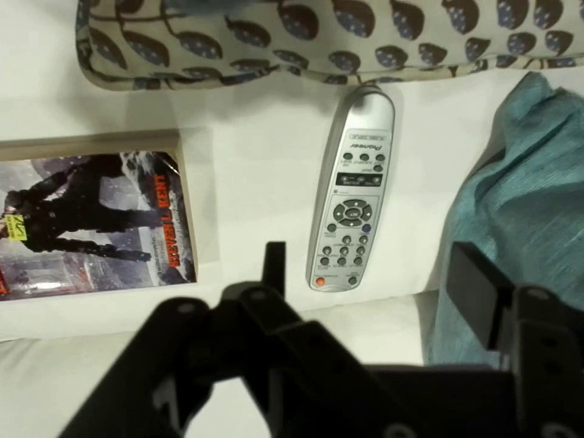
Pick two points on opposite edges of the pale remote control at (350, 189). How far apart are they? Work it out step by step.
True size: about 4.9 cm
Edge pixels: (319, 183), (383, 196)
Apparent size = sqrt((383 - 319)^2 + (196 - 183)^2) = 65 px
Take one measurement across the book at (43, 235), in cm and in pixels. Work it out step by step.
True size: about 10.7 cm
Edge pixels: (35, 141), (49, 295)
Apparent size = sqrt((49 - 35)^2 + (295 - 141)^2) = 155 px
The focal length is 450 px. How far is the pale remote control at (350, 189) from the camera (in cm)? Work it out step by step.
Depth = focal length * true size / apparent size = 450 * 4.9 / 65 = 33.9 cm
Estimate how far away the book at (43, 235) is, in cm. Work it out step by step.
Depth = focal length * true size / apparent size = 450 * 10.7 / 155 = 31.1 cm
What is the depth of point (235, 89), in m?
0.294
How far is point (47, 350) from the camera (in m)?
0.404
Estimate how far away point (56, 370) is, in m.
0.406
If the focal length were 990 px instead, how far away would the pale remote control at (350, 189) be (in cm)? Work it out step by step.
Depth = focal length * true size / apparent size = 990 * 4.9 / 65 = 74.6 cm
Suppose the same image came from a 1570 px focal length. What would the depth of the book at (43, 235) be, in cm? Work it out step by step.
Depth = focal length * true size / apparent size = 1570 * 10.7 / 155 = 108.4 cm
